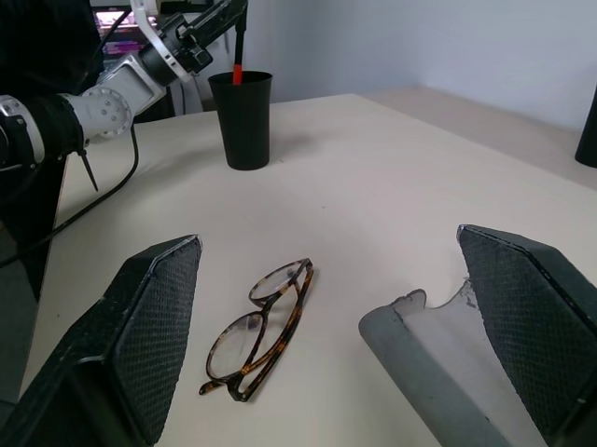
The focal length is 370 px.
1. I'd like to know which is nearer the camera: the spot at <104, 401> or the spot at <181, 286>.
spot at <104, 401>
2. which is deeper the spot at <48, 265> or the spot at <114, 104>
spot at <114, 104>
3. Could you estimate how far the spot at <138, 106> is from the camera? Report lengths in cm. Leave out the unit.
43.3
4. How far does the spot at <290, 256> lie from the point of view of this shot? Report lengths in cm. Leave out the unit.
34.3
5. The spot at <104, 401> is how far from the spot at <290, 256>? Report lengths in cm. Leave out the unit.
28.7
